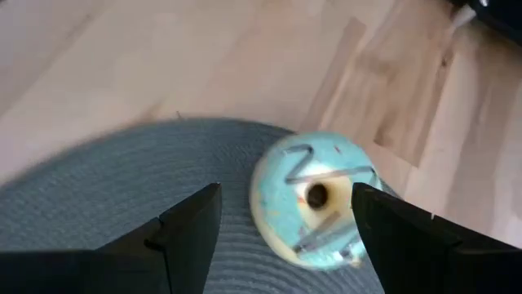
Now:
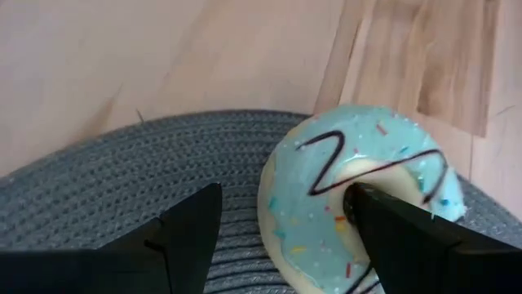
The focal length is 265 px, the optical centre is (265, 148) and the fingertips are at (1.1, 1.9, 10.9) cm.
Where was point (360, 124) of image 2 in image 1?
[324, 144]
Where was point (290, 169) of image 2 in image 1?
[275, 165]
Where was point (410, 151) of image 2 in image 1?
[352, 165]
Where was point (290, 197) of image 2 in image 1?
[273, 182]
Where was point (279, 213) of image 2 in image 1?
[265, 191]
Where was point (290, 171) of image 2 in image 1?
[275, 166]
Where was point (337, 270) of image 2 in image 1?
[294, 229]
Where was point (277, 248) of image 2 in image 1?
[260, 211]
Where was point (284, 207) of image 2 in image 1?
[269, 189]
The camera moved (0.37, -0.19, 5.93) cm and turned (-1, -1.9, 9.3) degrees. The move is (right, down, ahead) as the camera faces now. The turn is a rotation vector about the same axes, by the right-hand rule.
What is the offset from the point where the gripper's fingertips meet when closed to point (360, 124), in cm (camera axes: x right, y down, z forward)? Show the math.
Same point in image 1: (324, 144)
Lens distortion: small
Without the rotation = (324, 144) rotated by (1, 1.9, -9.3) degrees = (331, 129)
Shift in x = 331 − 360 = -29 px
Pixels from centre = 331 − 265 = 66 px
Depth = (focal length × move right − pixels from centre × move ahead) ÷ shift = (265 × 0.37 − 66 × 5.93) ÷ (-29) = (98.05 − 391.38) ÷ (-29) = -293.33 ÷ (-29) = 10.1 cm
Right of the camera = (x − centre x) × depth ÷ focal length = (360 − 265) × 10.1 ÷ 265 = 3.6 cm
Down from the camera = (y − centre y) × depth ÷ focal length = (124 − 148) × 10.1 ÷ 265 = -0.9 cm
Offset = (right, down, depth) − fingertips = (3.6, -0.9, 10.1) − (1.1, 1.9, 10.9) = (2.5, -2.8, -0.8) cm
Between the fingers? no
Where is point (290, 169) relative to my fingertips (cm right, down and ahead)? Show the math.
Same point in image 1: (275, 165)
Lens distortion: small
Without the rotation = (275, 165) rotated by (1, 1.9, -9.3) degrees = (286, 158)
Shift in y = 158 − 169 = -11 px
Pixels from centre = 158 − 148 = 10 px
Depth = (focal length × move down − pixels from centre × move ahead) ÷ shift = (265 × (-0.19) − 10 × 5.93) ÷ (-11) = (-50.35 − 59.3) ÷ (-11) = -109.65 ÷ (-11) = 10.0 cm
Right of the camera = (x − centre x) × depth ÷ focal length = (290 − 265) × 10.0 ÷ 265 = 0.9 cm
Down from the camera = (y − centre y) × depth ÷ focal length = (169 − 148) × 10.0 ÷ 265 = 0.8 cm
Offset = (right, down, depth) − fingertips = (0.9, 0.8, 10.0) − (1.1, 1.9, 10.9) = (-0.2, -1.1, -0.9) cm
Between the fingers? maybe
